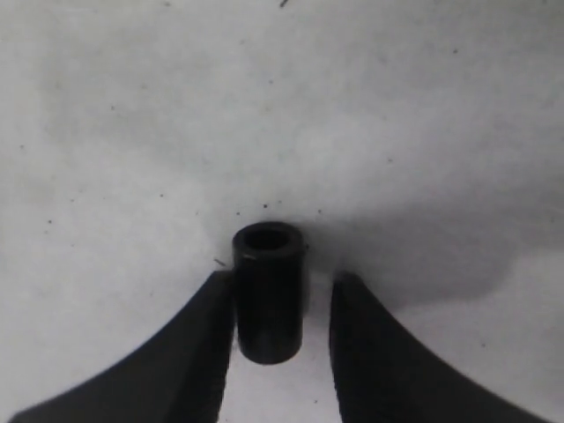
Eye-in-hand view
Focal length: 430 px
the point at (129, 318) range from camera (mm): 137
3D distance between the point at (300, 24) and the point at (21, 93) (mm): 74
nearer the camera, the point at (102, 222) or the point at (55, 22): point at (55, 22)
